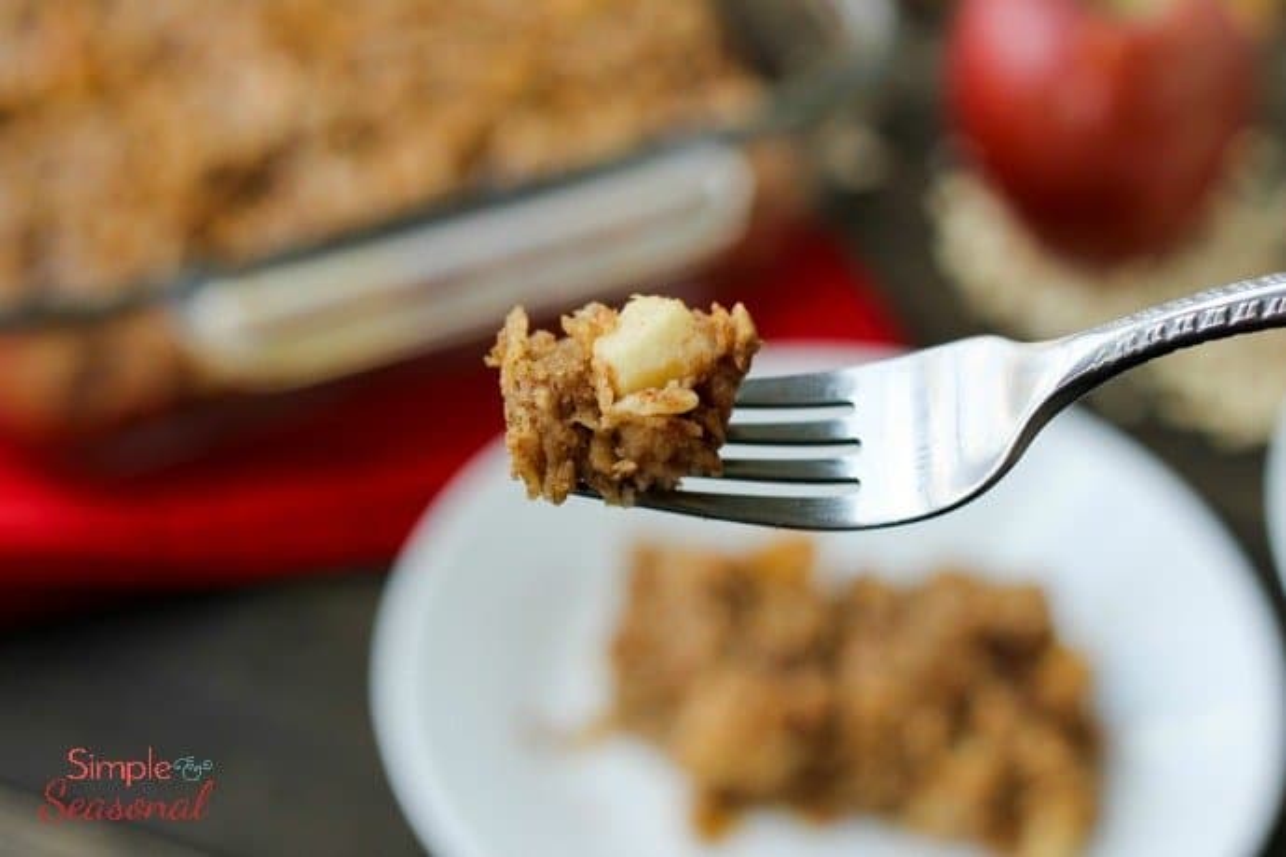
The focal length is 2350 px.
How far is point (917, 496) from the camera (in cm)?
34.3
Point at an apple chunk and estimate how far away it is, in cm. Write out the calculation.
Pixel: (651, 345)
Edge pixels: (608, 371), (696, 319)
Size in pixels = sqrt((696 - 608)**2 + (371 - 319)**2) = 102 px
Actual size ~ 1.4 cm
Distance from the camera = focal length * actual size / size in pixels = 2350 * 1.4 / 102 = 32.3 cm
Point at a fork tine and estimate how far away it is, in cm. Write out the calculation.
Pixel: (761, 509)
Edge pixels: (636, 500), (856, 515)
Size in pixels = sqrt((856 - 636)**2 + (515 - 500)**2) = 221 px
Actual size ~ 3.2 cm
Distance from the camera = focal length * actual size / size in pixels = 2350 * 3.2 / 221 = 34.0 cm
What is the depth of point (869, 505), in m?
0.343
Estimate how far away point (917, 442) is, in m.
0.347
